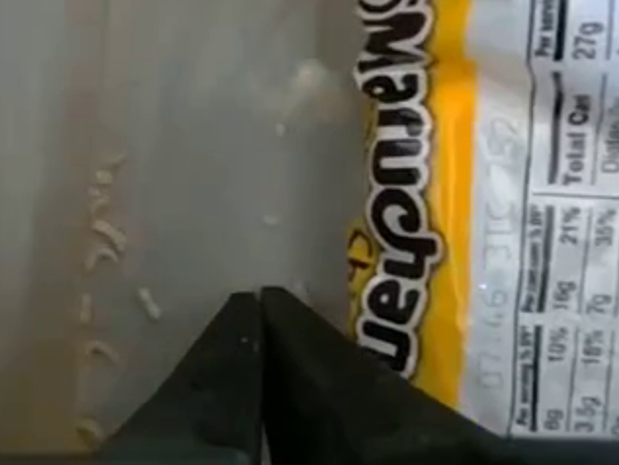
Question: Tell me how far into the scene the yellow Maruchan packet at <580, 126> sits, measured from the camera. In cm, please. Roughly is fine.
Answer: 10

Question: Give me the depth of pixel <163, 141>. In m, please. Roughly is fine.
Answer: 0.11

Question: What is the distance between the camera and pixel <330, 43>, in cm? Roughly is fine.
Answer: 11

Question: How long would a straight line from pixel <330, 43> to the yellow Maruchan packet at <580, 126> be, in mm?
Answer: 42

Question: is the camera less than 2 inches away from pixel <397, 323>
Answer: nope

